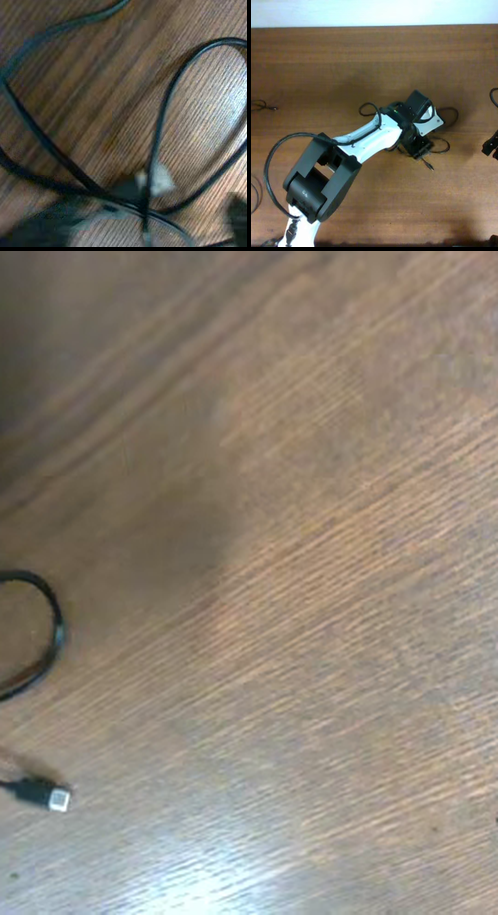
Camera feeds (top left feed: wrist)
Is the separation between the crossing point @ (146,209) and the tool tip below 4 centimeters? yes
